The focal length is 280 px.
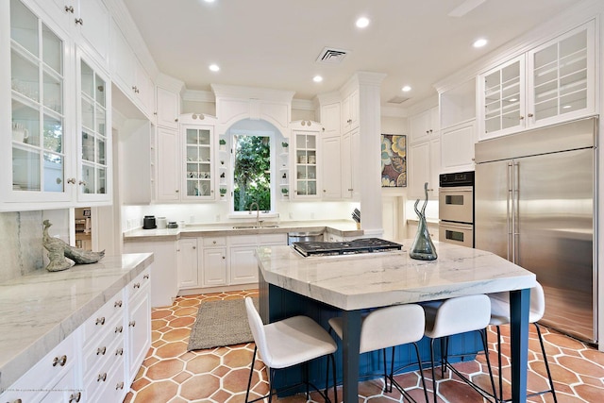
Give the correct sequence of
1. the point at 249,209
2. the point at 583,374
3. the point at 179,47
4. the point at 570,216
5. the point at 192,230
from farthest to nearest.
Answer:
the point at 249,209 → the point at 192,230 → the point at 179,47 → the point at 570,216 → the point at 583,374

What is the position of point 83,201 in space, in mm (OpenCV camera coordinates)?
(-1400, 0, 1808)

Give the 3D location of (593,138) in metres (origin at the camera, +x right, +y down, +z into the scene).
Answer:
(2.49, -0.54, 2.41)

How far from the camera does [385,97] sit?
4672 mm

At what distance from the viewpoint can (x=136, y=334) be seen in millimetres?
2027

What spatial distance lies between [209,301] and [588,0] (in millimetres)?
4834

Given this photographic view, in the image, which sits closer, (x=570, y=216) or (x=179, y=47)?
(x=570, y=216)

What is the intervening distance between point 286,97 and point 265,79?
0.53 meters

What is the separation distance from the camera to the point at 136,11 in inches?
96.9

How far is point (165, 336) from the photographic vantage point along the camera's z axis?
2.75 m

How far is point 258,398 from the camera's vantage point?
5.64 ft

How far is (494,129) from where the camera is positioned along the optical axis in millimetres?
3340

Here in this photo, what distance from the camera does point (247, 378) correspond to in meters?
2.09

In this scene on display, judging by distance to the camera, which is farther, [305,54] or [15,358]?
[305,54]

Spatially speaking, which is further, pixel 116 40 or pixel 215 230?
pixel 215 230

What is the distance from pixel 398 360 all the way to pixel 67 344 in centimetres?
202

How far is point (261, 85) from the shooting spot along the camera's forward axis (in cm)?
414

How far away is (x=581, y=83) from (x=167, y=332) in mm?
4542

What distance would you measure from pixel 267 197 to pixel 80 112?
317 cm

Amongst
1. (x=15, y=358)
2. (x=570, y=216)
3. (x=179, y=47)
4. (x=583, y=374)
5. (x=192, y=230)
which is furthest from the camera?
(x=192, y=230)

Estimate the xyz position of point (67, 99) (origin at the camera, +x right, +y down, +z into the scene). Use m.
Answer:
(-1.34, -0.58, 1.61)

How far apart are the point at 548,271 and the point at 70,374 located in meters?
3.69

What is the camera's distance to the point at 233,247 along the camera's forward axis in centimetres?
398
